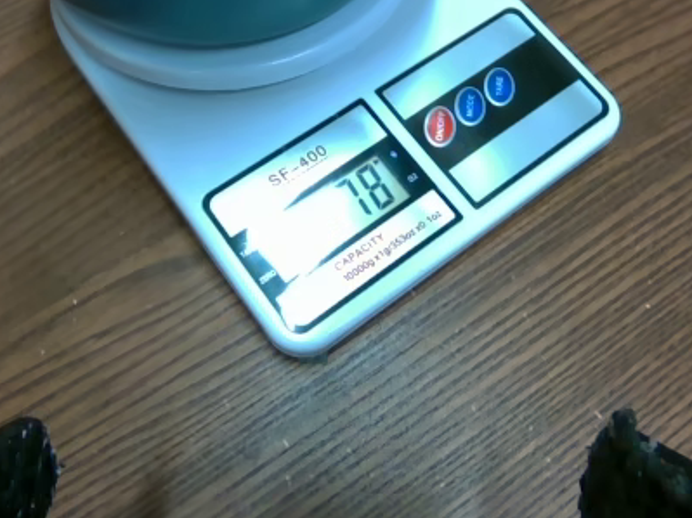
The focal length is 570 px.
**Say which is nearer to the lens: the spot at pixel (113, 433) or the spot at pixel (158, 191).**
spot at pixel (113, 433)

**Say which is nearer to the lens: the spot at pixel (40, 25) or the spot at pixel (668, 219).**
spot at pixel (668, 219)

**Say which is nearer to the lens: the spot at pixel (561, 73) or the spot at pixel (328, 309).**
spot at pixel (328, 309)

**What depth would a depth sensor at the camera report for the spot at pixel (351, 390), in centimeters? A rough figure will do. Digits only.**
18

